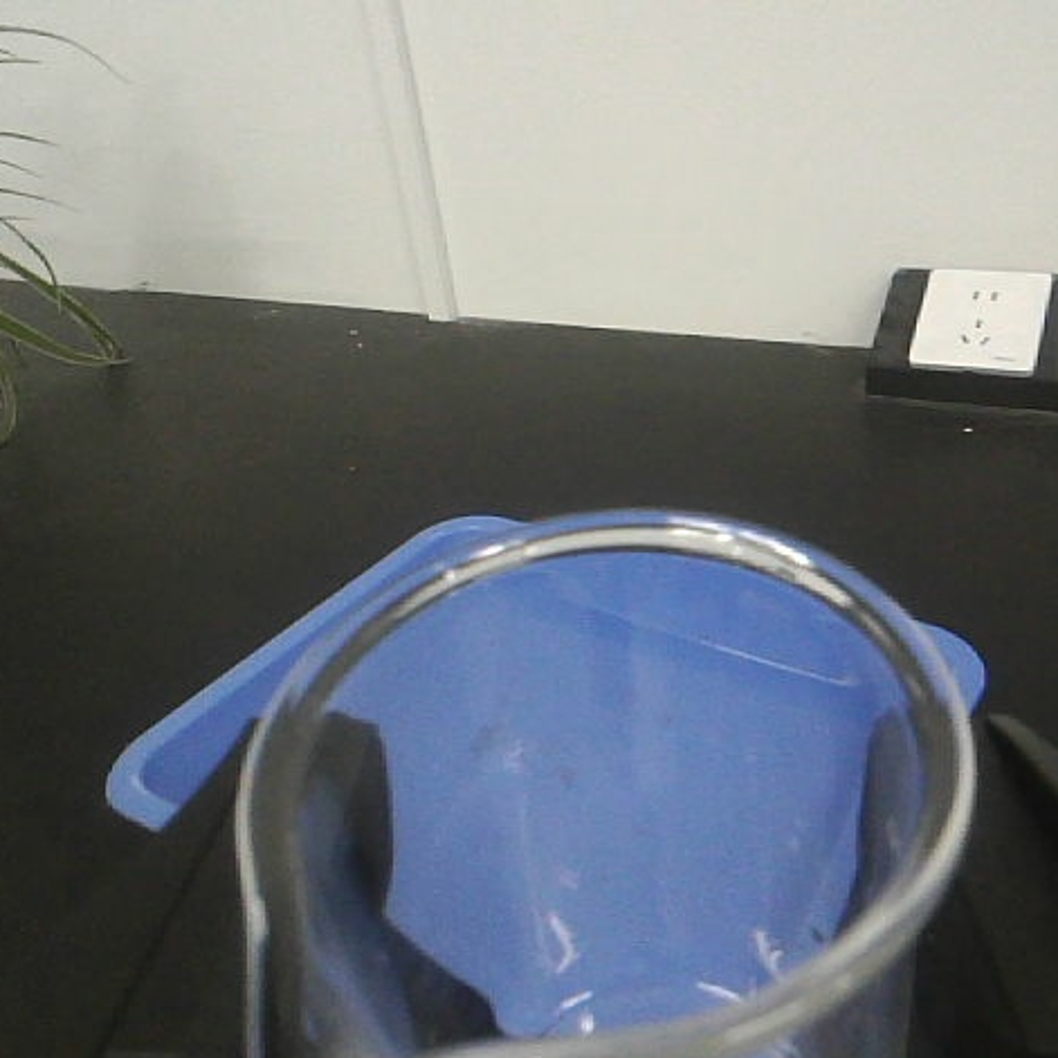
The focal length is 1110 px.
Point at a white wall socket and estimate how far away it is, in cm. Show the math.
Location: (982, 315)
Opposite edges: (920, 316), (1043, 324)
Apparent span = √((1043 - 920)² + (324 - 316)²) = 123 px
True span ≈ 8.5 cm
Distance = focal length · true span / apparent span = 1110 · 8.5 / 123 = 76.7 cm
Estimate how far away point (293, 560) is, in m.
0.700
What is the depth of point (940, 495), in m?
0.692
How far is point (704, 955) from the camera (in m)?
0.116
